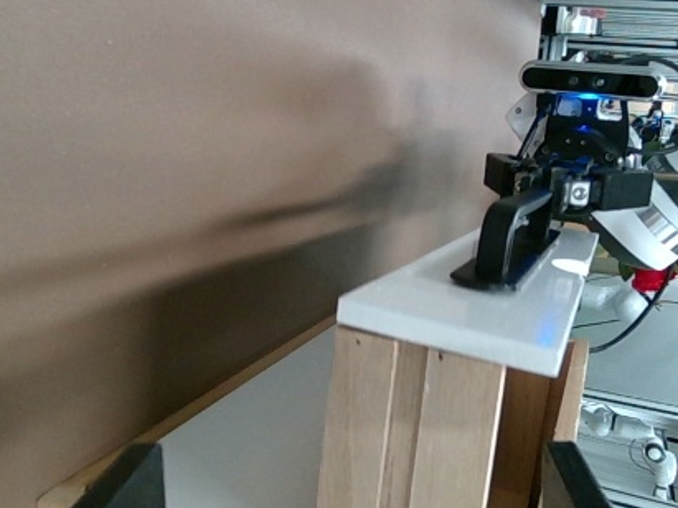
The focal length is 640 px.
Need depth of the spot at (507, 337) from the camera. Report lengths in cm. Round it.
about 24 cm

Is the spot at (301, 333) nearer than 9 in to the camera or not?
no

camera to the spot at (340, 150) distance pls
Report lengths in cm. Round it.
about 51 cm

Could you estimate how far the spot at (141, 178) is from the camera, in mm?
about 305 mm

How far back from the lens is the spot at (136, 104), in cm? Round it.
about 29 cm

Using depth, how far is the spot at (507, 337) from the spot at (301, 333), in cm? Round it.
about 28 cm

